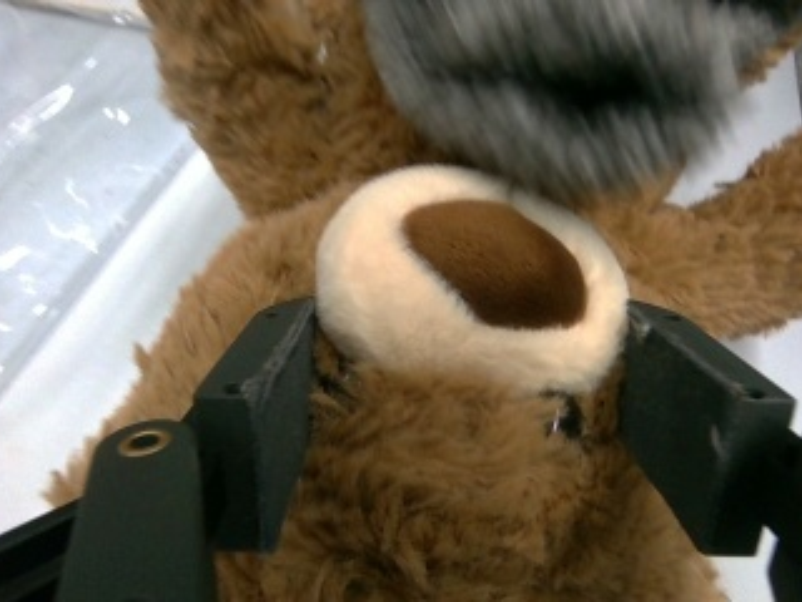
| the cream muzzle @ (469, 277) len | 55 mm |
| the cream muzzle @ (469, 277) z distance from camera | 94 mm |
